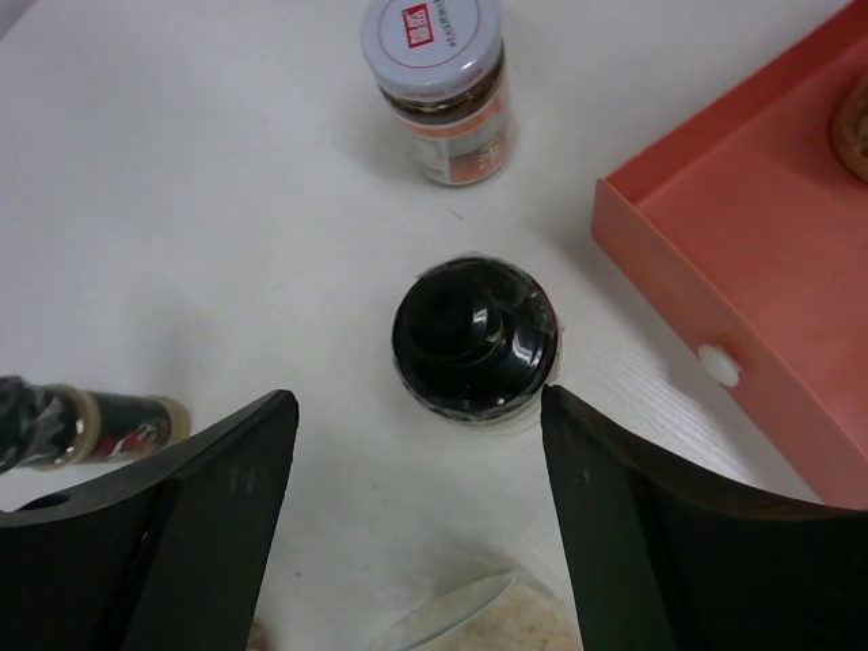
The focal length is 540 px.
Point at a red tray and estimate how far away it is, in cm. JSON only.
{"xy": [760, 271], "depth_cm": 26.6}
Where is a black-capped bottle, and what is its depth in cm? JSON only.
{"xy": [474, 338], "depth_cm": 14.8}
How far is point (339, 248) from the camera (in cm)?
31.8
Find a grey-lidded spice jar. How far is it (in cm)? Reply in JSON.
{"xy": [441, 82], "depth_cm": 22.1}
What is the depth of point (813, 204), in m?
0.267
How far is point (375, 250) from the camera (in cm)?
31.4
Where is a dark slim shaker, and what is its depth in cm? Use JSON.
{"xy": [95, 425], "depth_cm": 25.2}
